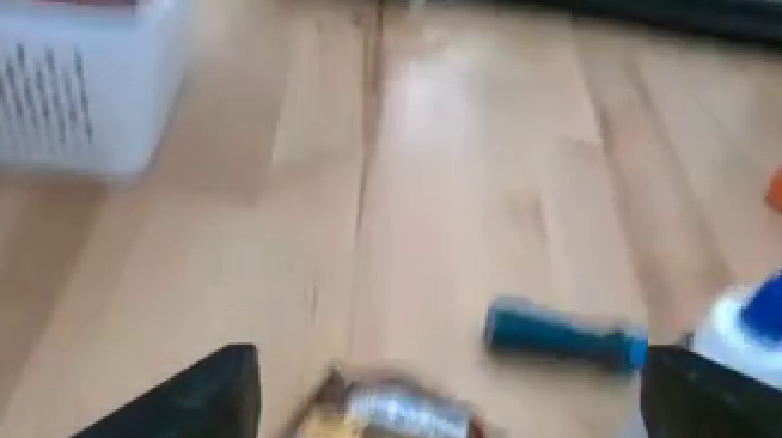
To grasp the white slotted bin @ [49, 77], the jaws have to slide left.
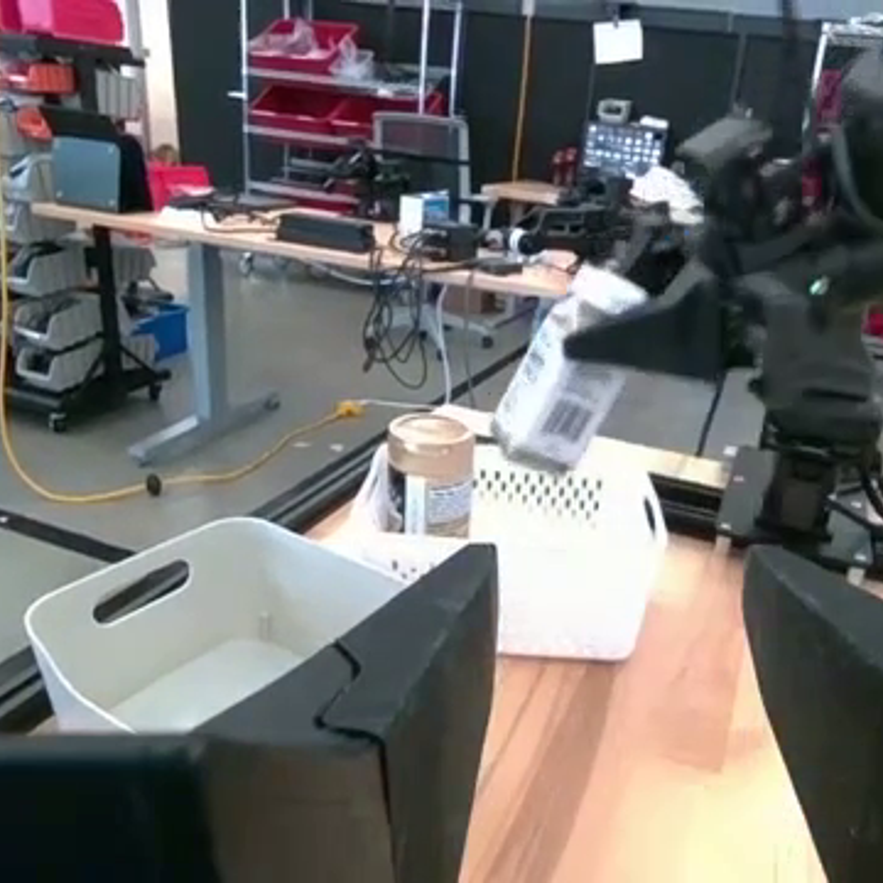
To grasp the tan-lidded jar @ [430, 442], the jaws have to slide left.
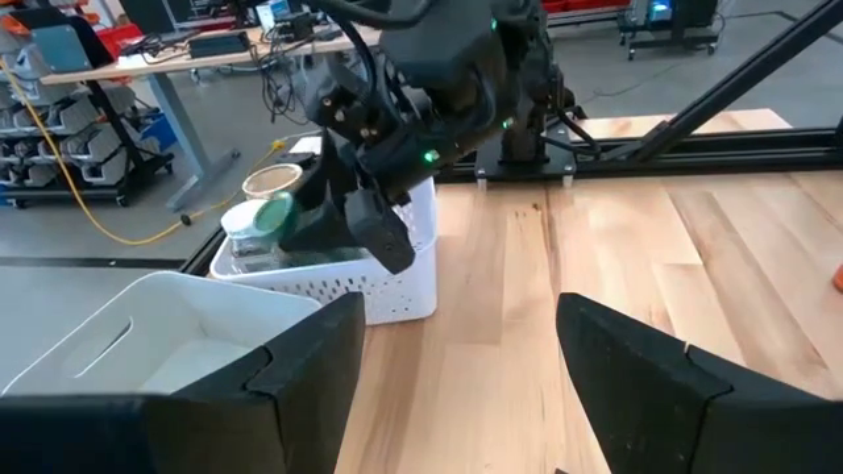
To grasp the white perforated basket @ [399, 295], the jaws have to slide left.
